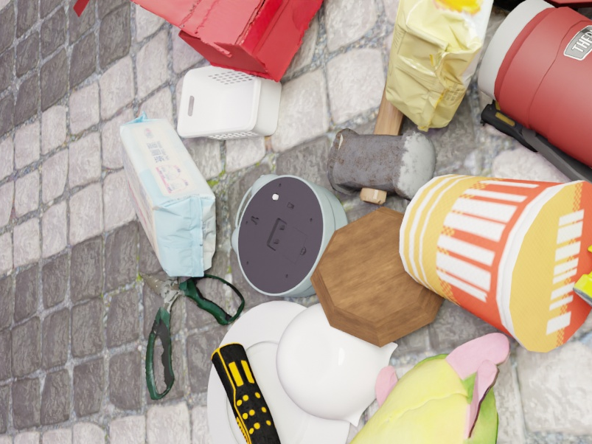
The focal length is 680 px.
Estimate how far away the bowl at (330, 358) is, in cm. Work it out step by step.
Edge pixels: (277, 344), (375, 394)
Actual size ~ 10.2 cm
Size in pixels = sqrt((375 - 277)**2 + (394 - 344)**2) = 110 px
Depth = focal length * actual size / size in pixels = 680 * 10.2 / 110 = 63.1 cm
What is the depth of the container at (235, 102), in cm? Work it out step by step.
Edge pixels: (179, 103), (280, 103)
Actual size ~ 11.5 cm
Size in pixels = 280 - 179 = 101 px
Depth = focal length * actual size / size in pixels = 680 * 11.5 / 101 = 77.4 cm
